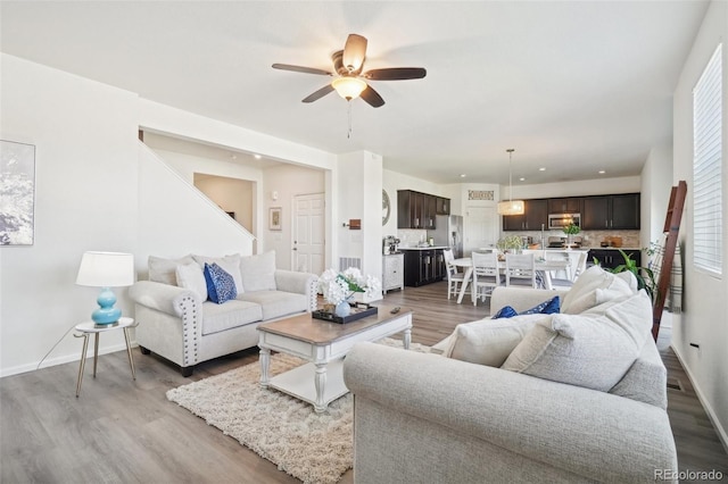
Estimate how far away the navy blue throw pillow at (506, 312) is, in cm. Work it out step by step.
Endpoints: (492, 318), (517, 311)
True size ≈ 12.6 cm
Apparent size = √((517 − 492)² + (318 − 311)²) = 26 px
Focal length ≈ 350 px
Depth = focal length × true size / apparent size = 350 × 12.6 / 26 = 169.6 cm
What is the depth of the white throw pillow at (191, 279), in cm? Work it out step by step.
Endpoints: (191, 261), (203, 301)
True size ≈ 39.6 cm
Apparent size = √((203 − 191)² + (301 − 261)²) = 42 px
Depth = focal length × true size / apparent size = 350 × 39.6 / 42 = 330.0 cm
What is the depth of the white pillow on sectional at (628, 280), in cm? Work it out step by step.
Endpoints: (618, 273), (637, 291)
True size ≈ 18.0 cm
Apparent size = √((637 − 618)² + (291 − 273)²) = 26 px
Depth = focal length × true size / apparent size = 350 × 18.0 / 26 = 242.3 cm
